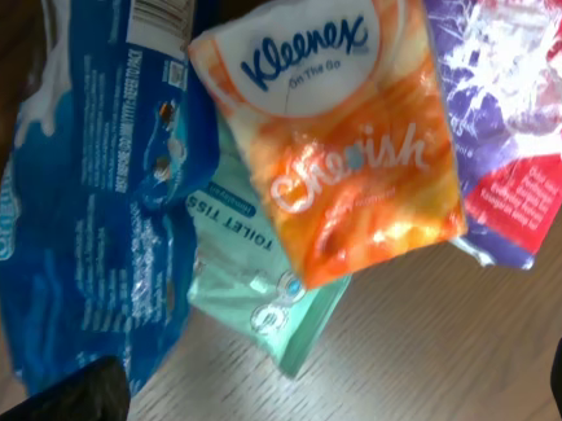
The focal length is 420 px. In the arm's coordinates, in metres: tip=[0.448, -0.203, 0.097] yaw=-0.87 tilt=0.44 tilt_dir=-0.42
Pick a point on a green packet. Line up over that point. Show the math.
Green packet: pixel (247, 290)
Going straight down, the gripper lands at: (254, 277)
Offset right in the picture ≈ -0.002 m
Offset up in the picture ≈ -0.006 m
Picture right, in the arm's axes = (cos(yaw), sin(yaw)) = (cos(-0.87), sin(-0.87)) = (0.645, -0.764)
Picture up, in the arm's axes = (-sin(yaw), cos(yaw)) = (0.764, 0.645)
Move = offset right × picture right + offset up × picture up = -0.002 × (0.645, -0.764) + (-0.006) × (0.764, 0.645) = (-0.006, -0.002) m
New position = tip + move = (0.448, -0.203) + (-0.006, -0.002) = (0.442, -0.205) m
Length of the move = √((-0.006)² + (-0.002)²) = 0.006 m
Already lined up (within 0.02 m)? 0.006 < 0.02, so yes
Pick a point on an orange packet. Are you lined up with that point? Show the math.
Orange packet: pixel (316, 71)
Going straight down, the gripper lands at: (254, 277)
Offset right in the picture ≈ 0.010 m
Offset up in the picture ≈ 0.070 m
Picture right, in the arm's axes = (cos(yaw), sin(yaw)) = (cos(-0.87), sin(-0.87)) = (0.645, -0.764)
Picture up, in the arm's axes = (-sin(yaw), cos(yaw)) = (0.764, 0.645)
Move = offset right × picture right + offset up × picture up = 0.010 × (0.645, -0.764) + 0.070 × (0.764, 0.645) = (0.060, 0.038) m
New position = tip + move = (0.448, -0.203) + (0.060, 0.038) = (0.508, -0.165) m
Length of the move = √(0.060² + 0.038²) = 0.071 m
Lined up (within 0.02 m)? 0.071 ≥ 0.02, so no
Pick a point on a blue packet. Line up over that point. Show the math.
Blue packet: pixel (115, 152)
Going straight down, the gripper lands at: (254, 277)
Offset right in the picture ≈ -0.041 m
Offset up in the picture ≈ 0.049 m
Picture right, in the arm's axes = (cos(yaw), sin(yaw)) = (cos(-0.87), sin(-0.87)) = (0.645, -0.764)
Picture up, in the arm's axes = (-sin(yaw), cos(yaw)) = (0.764, 0.645)
Move = offset right × picture right + offset up × picture up = -0.041 × (0.645, -0.764) + 0.049 × (0.764, 0.645) = (0.011, 0.063) m
New position = tip + move = (0.448, -0.203) + (0.011, 0.063) = (0.459, -0.140) m
Length of the move = √(0.011² + 0.063²) = 0.064 m
Already lined up (within 0.02 m)? 0.064 ≥ 0.02, so no
